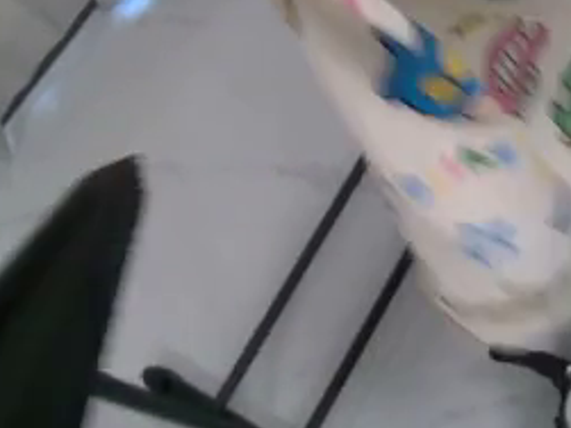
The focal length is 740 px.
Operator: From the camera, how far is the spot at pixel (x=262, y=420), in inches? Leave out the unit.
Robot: 40.9
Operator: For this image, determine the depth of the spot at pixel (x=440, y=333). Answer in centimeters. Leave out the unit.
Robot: 101.2
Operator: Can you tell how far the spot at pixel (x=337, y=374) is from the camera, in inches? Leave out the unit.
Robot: 40.5
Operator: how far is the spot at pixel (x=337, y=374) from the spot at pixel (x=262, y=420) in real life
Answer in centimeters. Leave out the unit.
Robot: 12.2
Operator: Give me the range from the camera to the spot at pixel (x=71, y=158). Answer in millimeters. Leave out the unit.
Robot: 1357
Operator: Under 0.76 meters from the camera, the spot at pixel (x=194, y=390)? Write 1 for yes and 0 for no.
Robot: 0
